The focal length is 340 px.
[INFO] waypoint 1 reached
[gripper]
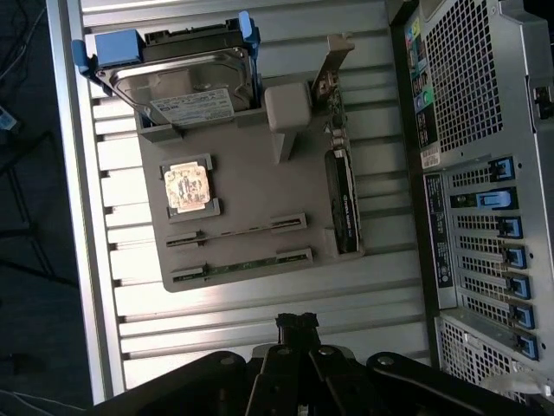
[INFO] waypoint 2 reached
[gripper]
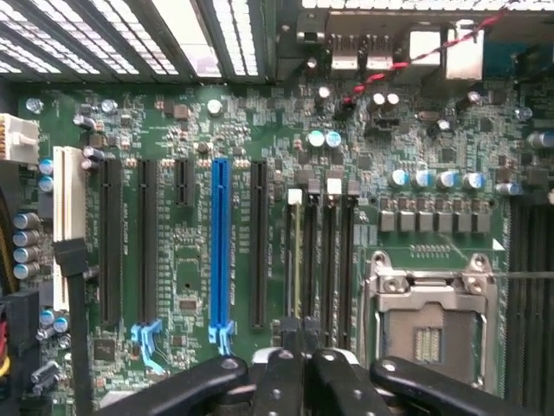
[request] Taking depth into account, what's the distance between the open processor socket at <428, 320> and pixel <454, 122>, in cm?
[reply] ~11.1 centimeters
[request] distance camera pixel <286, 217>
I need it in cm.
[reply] ~18.9 centimeters
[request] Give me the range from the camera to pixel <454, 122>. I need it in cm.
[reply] ~18.9 centimeters
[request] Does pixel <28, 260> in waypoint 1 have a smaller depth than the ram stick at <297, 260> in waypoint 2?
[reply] no
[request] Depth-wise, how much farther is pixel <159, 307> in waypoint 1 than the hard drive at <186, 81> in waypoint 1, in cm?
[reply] ~12.3 centimeters
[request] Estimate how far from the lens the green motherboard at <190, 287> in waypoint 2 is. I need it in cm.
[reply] ~19.2 centimeters
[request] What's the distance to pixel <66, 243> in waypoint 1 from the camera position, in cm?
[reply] ~115.2 centimeters
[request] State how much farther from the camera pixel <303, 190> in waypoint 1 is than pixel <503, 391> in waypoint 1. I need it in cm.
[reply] ~12.7 centimeters
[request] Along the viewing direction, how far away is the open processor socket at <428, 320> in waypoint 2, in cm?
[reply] ~18.8 centimeters
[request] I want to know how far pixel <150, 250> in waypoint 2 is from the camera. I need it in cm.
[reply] ~18.7 centimeters
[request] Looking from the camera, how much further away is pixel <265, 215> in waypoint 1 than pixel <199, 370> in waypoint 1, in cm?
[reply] ~26.9 centimeters
